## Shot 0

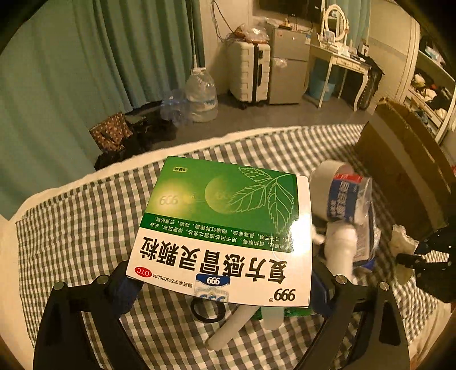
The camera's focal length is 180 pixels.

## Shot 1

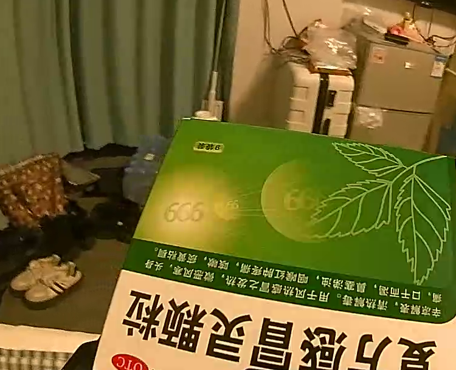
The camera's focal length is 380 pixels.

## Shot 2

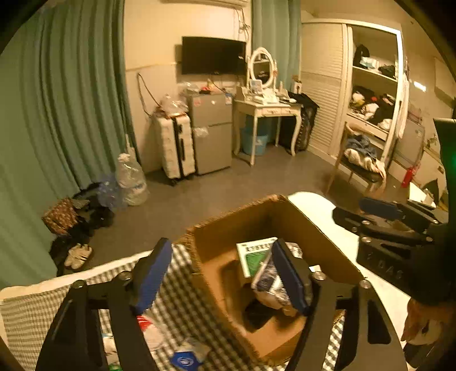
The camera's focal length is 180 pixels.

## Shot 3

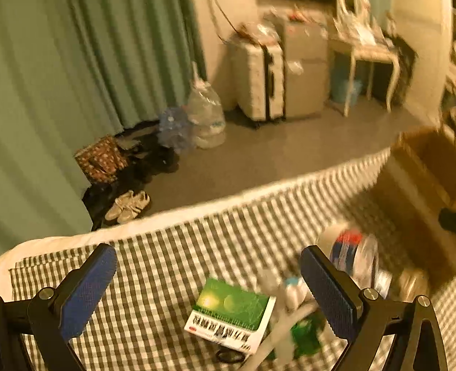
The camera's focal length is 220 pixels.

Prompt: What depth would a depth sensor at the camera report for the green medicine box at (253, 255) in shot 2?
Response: About 13.0 inches from the camera.

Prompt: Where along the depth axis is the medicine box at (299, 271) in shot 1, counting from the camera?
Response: 3.2 inches, roughly.

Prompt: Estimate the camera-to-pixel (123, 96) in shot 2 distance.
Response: That's 50.7 inches.

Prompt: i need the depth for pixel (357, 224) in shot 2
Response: Close to 4.6 inches.

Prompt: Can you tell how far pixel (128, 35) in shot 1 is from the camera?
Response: Estimated at 68.5 inches.

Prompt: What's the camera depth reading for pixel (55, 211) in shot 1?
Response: 59.7 inches.

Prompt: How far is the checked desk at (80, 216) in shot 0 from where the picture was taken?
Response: Looks like 9.2 inches.

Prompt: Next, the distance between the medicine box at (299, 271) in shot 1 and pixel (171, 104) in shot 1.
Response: Estimated: 75.7 inches.

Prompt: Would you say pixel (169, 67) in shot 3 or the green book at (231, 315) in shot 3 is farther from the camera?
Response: Probably pixel (169, 67) in shot 3.

